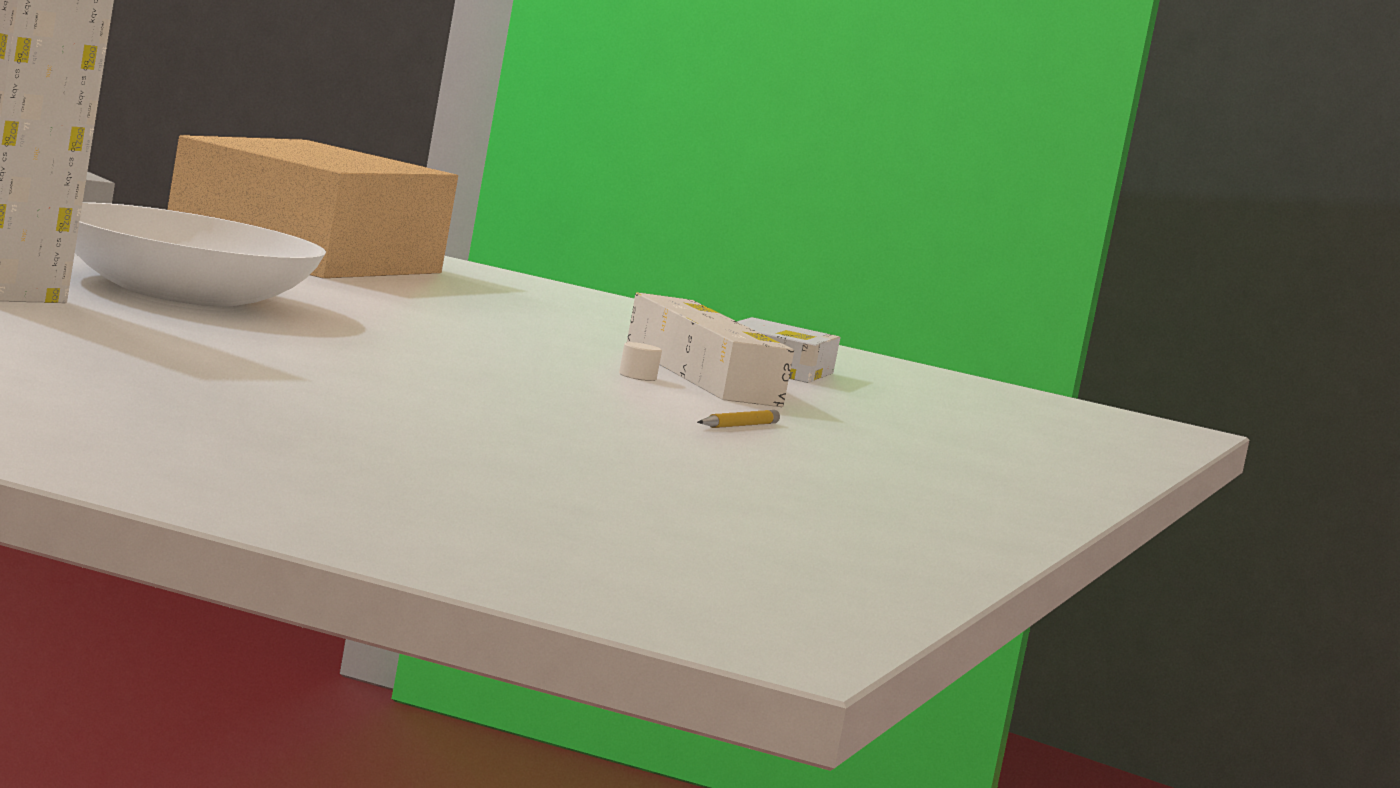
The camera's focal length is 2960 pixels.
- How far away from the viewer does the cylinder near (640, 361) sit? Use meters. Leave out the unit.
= 2.01
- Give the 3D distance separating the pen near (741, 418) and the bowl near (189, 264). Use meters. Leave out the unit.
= 0.38
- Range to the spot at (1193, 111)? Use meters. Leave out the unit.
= 4.26
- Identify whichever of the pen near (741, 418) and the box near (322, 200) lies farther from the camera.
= box
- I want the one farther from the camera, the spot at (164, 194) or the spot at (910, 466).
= spot at (164, 194)
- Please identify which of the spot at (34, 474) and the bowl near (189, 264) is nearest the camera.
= spot at (34, 474)
